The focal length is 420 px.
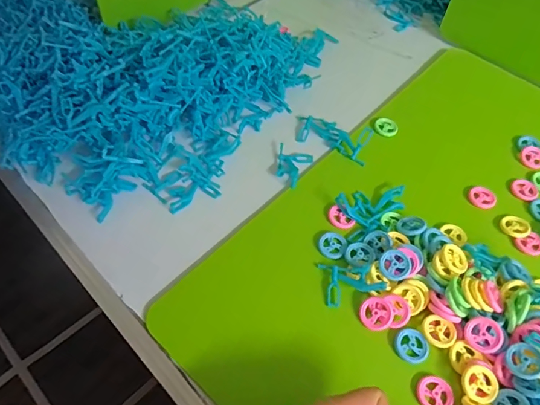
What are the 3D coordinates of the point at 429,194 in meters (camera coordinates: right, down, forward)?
(0.180, -0.009, 0.478)

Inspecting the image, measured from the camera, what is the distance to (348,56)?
609 mm

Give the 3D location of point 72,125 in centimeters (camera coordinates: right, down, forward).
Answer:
(-20.6, -8.0, 44.2)

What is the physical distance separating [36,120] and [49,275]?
56.1 cm

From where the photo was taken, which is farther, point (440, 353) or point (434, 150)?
point (434, 150)

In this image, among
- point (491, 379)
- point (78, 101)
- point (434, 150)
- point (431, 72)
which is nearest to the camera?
point (491, 379)

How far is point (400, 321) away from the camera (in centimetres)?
38.2

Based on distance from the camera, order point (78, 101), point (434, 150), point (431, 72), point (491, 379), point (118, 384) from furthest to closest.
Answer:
point (118, 384) > point (431, 72) > point (434, 150) > point (78, 101) > point (491, 379)

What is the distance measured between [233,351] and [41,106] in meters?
0.328

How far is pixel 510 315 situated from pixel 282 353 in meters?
0.204

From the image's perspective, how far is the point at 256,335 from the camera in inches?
15.07

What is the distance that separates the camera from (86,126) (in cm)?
44.0

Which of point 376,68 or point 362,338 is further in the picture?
point 376,68

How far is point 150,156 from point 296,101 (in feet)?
0.653

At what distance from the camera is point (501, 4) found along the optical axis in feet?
2.237

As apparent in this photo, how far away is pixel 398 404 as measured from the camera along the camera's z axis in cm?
34.7

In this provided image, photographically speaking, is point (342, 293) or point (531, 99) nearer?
point (342, 293)

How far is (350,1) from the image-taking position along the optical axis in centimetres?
69.2

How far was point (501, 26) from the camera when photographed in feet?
2.295

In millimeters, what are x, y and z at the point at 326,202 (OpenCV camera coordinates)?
(62, 0, 461)

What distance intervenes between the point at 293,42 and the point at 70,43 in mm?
291

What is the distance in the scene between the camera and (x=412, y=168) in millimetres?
498

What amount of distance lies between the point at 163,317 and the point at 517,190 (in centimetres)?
40.9
